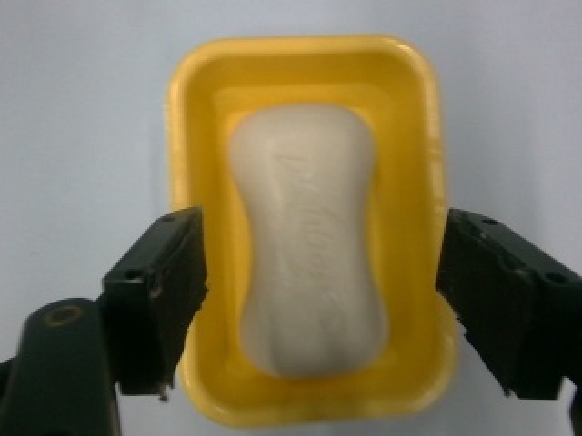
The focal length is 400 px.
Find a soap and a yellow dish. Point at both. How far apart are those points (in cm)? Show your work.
Soap: pixel (313, 317), depth ≈ 12.4 cm
Yellow dish: pixel (364, 73), depth ≈ 14.4 cm
Offset in the image plane ≈ 8.6 cm
Depth offset = 14.4 - 12.4 = 2.0 cm
Straight-line distance = √(offset in the image plane² + depth offset²) = √(8.6² + 2.0²) = 8.8 cm
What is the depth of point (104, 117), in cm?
16.4
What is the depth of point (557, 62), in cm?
17.6
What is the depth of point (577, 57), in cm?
17.6
